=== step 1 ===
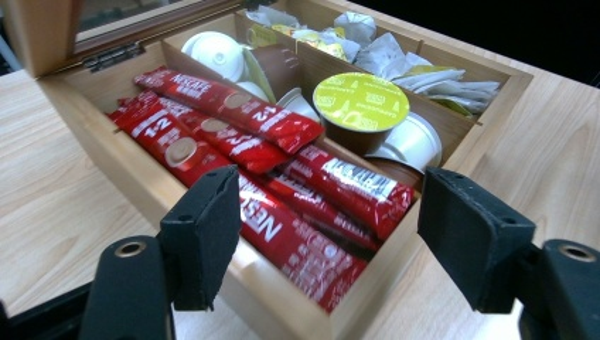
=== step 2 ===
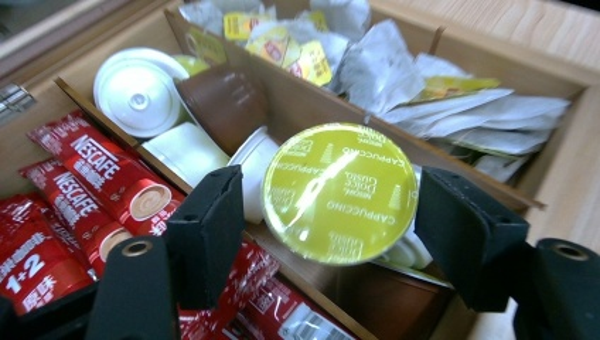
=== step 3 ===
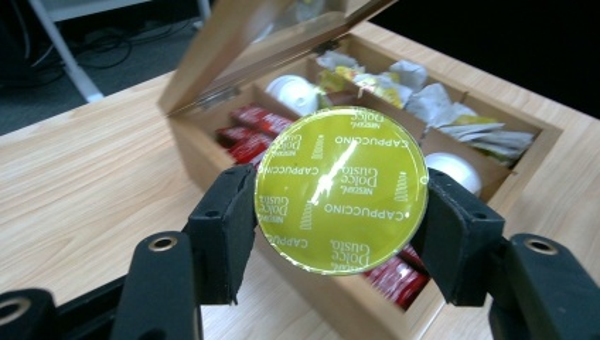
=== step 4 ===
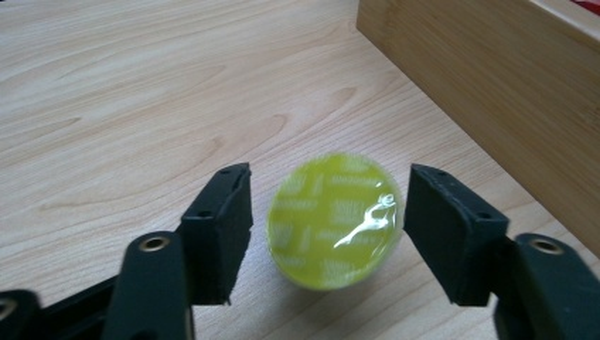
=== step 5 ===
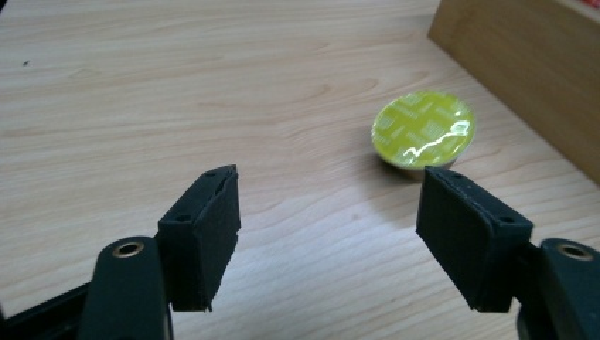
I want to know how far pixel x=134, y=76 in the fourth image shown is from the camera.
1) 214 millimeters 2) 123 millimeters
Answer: 1)
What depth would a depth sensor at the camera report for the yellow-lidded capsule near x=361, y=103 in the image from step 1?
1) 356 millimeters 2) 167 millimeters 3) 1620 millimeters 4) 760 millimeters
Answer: 2)
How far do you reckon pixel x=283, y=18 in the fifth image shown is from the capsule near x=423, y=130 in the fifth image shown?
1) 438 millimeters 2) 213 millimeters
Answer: 2)
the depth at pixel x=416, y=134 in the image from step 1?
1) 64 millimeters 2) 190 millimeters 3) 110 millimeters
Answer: 2)
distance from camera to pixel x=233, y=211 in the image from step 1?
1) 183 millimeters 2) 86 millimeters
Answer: 2)
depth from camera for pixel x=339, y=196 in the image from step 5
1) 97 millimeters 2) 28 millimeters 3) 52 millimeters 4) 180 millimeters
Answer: 4)
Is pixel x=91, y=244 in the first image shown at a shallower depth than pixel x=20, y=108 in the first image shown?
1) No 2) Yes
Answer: 2)
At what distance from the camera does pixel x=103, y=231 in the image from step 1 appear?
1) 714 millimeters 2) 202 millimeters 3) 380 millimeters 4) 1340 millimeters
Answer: 2)
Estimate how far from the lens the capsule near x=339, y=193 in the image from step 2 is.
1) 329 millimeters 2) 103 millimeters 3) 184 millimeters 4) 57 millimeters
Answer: 2)
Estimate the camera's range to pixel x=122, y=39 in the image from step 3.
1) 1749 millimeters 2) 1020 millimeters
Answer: 1)
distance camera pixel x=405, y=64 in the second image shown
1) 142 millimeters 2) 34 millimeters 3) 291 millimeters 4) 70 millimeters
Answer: 1)
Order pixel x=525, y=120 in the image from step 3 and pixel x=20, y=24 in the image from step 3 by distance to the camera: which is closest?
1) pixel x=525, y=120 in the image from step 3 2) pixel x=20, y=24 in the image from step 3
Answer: 1)
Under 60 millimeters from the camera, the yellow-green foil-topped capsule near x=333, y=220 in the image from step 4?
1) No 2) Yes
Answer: 1)
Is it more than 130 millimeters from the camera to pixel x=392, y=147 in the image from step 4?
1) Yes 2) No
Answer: 1)
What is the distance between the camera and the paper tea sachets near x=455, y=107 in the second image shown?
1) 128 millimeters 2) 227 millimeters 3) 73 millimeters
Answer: 1)
